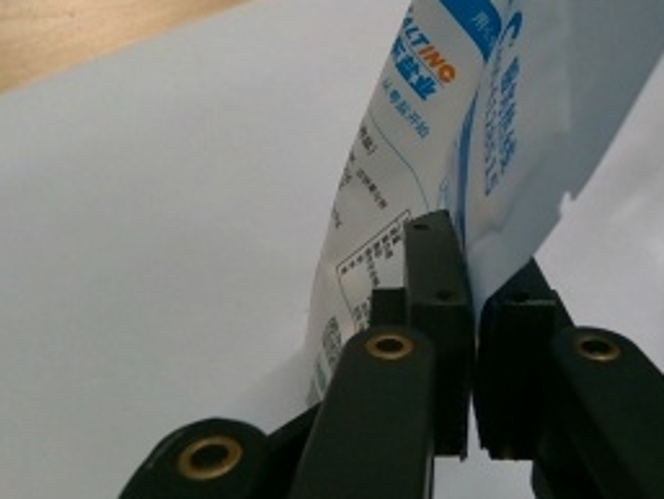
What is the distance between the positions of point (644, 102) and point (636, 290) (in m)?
0.138

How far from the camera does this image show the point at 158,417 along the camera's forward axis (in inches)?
7.92

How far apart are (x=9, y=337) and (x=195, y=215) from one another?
0.258ft

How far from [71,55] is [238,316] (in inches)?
6.94

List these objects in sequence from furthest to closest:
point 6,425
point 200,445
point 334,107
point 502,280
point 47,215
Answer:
point 334,107 > point 47,215 > point 6,425 > point 502,280 > point 200,445

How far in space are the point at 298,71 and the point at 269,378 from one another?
161 millimetres

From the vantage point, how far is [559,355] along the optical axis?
0.225ft

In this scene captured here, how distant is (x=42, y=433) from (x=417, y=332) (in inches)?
6.53

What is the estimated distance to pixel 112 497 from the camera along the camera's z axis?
7.38 inches

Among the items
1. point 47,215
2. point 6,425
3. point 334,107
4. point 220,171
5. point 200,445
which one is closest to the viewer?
point 200,445

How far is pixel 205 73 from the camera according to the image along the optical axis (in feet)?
0.930

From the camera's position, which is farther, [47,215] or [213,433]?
[47,215]

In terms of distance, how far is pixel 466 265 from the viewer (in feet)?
0.301

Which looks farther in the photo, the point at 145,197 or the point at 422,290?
the point at 145,197

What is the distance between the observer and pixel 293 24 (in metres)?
0.310

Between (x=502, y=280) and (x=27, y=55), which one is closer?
(x=502, y=280)

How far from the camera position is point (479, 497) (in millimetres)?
199

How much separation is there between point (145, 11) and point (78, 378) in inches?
8.47

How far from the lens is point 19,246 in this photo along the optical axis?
8.92 inches

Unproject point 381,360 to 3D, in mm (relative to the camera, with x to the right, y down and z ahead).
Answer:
(6, 14, 71)

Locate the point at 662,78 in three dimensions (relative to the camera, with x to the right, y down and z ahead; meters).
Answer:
(0.212, -0.110, 0.335)

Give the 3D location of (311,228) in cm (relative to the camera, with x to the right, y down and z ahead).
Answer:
(-0.8, -0.9, 24.7)

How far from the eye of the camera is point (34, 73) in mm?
294
